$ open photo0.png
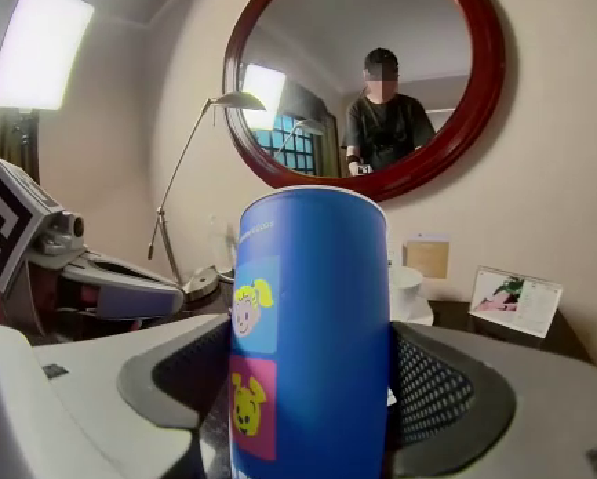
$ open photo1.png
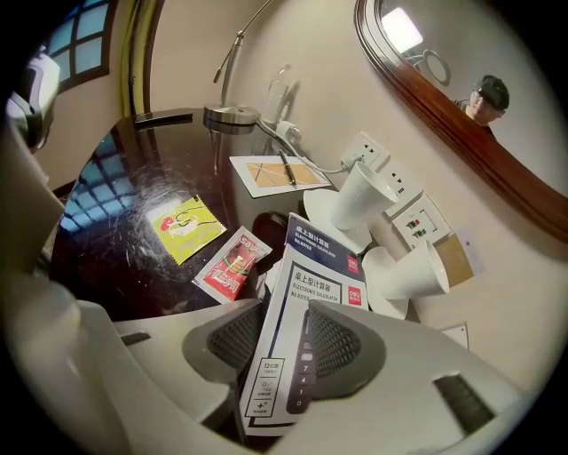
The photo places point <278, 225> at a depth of 0.185 m.
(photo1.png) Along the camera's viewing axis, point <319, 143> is 0.335 m out.
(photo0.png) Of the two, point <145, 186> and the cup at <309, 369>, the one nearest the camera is the cup at <309, 369>.
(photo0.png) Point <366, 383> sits 0.080 m from the camera.
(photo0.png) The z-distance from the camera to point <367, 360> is 0.083 m.
